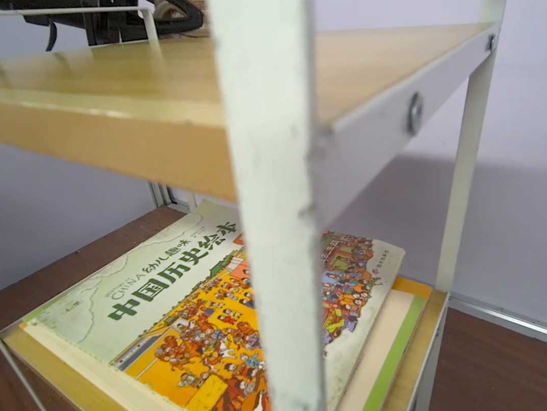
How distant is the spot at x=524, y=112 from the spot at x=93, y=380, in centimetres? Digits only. 46.1
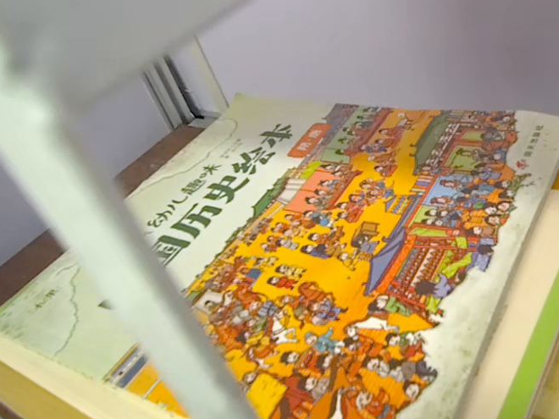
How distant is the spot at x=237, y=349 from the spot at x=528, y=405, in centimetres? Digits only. 11.2
